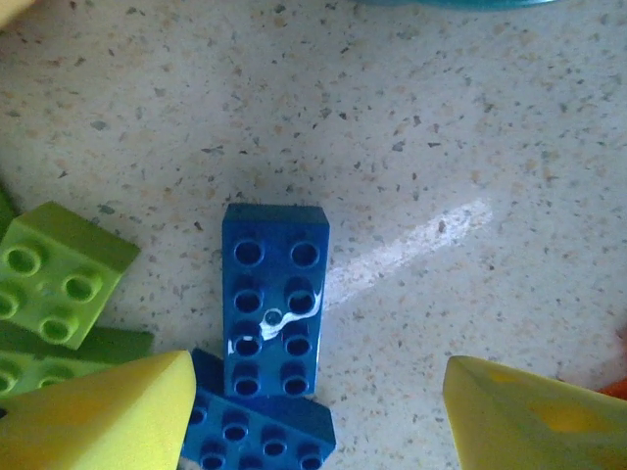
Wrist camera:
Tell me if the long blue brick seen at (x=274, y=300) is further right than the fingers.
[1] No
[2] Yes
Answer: 1
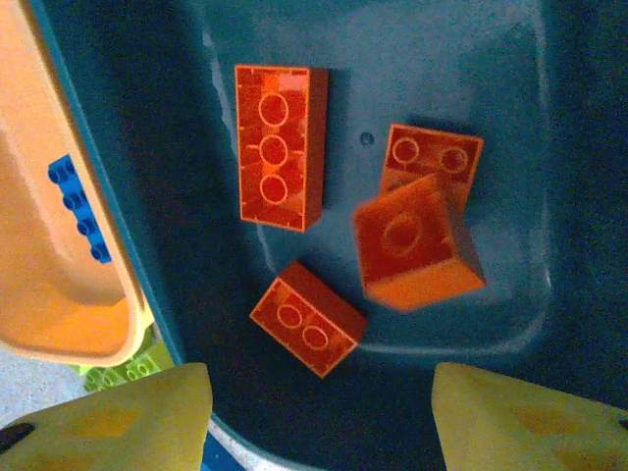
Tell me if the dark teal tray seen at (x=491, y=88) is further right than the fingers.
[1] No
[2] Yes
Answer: 2
